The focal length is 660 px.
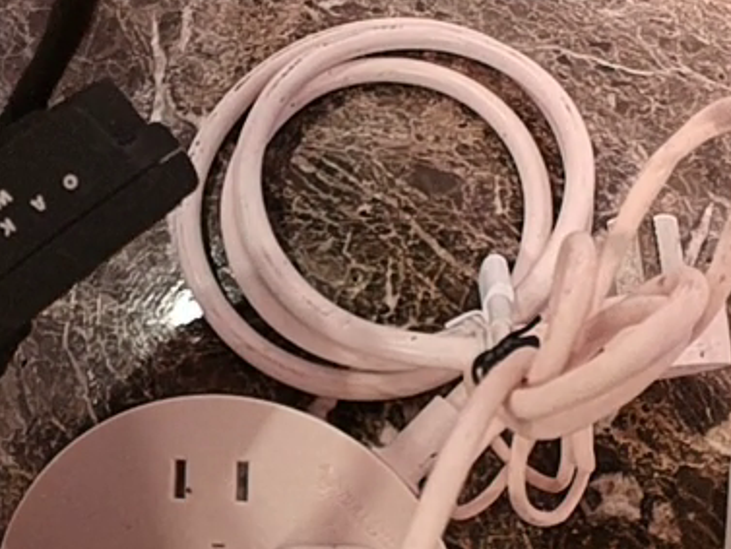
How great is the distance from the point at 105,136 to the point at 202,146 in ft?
0.295

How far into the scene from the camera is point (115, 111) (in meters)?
0.086

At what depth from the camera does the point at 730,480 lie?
14.0 cm

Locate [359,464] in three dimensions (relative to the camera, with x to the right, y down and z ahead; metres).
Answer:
(-0.001, 0.035, 0.121)

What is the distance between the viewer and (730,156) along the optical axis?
172 mm

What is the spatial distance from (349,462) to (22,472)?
3.64 inches

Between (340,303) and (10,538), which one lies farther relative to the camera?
(340,303)

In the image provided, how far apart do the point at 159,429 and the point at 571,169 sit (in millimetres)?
116

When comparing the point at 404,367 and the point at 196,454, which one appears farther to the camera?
the point at 404,367

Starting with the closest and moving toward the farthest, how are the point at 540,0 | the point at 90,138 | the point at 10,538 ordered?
the point at 90,138 → the point at 10,538 → the point at 540,0

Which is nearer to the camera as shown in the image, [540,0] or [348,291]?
[348,291]

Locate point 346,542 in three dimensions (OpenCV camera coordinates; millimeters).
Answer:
(-3, 50, 117)

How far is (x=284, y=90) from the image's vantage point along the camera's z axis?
0.563 ft

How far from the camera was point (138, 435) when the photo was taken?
0.124 m

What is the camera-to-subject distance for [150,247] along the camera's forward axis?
0.169 m

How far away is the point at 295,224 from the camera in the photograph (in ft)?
0.555

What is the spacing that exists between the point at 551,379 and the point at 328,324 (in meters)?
0.069

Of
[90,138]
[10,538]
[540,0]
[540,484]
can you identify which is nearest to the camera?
[90,138]

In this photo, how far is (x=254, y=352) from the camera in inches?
6.02

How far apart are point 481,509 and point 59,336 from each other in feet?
0.381

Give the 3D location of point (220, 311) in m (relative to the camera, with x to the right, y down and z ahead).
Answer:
(-0.035, 0.009, 0.156)

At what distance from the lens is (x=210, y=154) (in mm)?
173

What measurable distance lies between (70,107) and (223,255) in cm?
8.7
